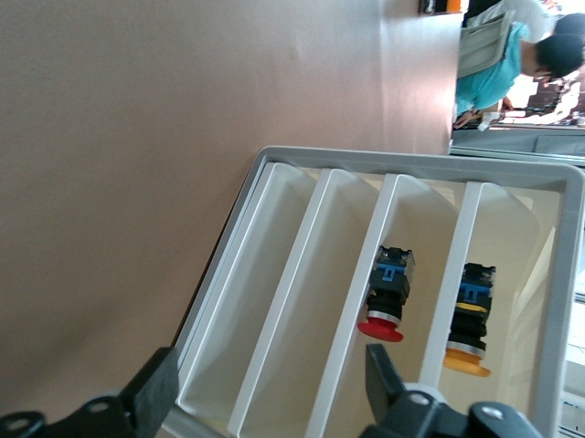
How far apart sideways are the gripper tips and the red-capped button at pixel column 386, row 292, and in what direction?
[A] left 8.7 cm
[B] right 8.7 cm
B
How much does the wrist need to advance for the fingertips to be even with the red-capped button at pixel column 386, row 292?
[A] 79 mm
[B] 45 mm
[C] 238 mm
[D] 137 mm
D
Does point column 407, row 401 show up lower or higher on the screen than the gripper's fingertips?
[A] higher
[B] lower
B
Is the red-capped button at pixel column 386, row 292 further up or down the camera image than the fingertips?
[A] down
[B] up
B
